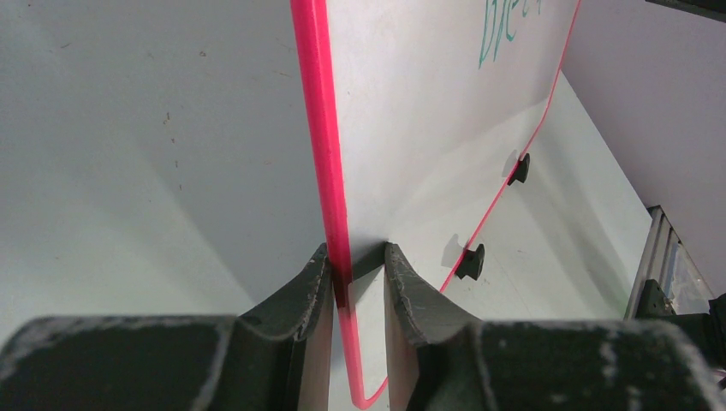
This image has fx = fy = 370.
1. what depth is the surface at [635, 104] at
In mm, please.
619 mm or so.
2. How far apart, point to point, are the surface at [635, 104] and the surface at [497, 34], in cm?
Estimated: 59.6 cm.
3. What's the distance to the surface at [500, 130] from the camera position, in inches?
That's 10.2 in.
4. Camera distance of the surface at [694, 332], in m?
Maybe 0.414 m.
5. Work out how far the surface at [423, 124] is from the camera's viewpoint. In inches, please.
Roughly 5.4 in from the viewpoint.
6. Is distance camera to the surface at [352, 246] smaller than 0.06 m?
No.
